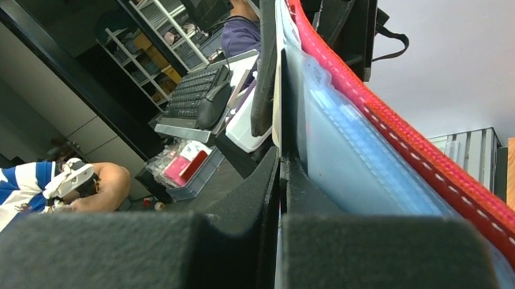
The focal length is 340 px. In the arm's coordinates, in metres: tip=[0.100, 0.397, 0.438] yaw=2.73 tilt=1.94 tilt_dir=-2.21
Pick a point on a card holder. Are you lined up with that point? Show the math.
Card holder: at (491, 218)
Spot straight below the gripper: below the picture
Offset right in the picture ≈ 0.056 m
Offset up in the picture ≈ -0.071 m (as if seen from straight overhead; perspective puts the point's pixel above the landing spot)
Picture right, in the arm's axes = (cos(yaw), sin(yaw)) = (cos(2.73), sin(2.73)) = (-0.916, 0.400)
Picture up, in the arm's axes = (-sin(yaw), cos(yaw)) = (-0.400, -0.916)
Move = offset right × picture right + offset up × picture up = 0.056 × (-0.916, 0.400) + (-0.071) × (-0.400, -0.916) = (-0.023, 0.087) m
New position = tip + move = (0.100, 0.397) + (-0.023, 0.087) = (0.077, 0.484) m
Length of the move = √((-0.023)² + 0.087²) = 0.090 m
Lined up (within 0.02 m)? 0.090 ≥ 0.02, so no
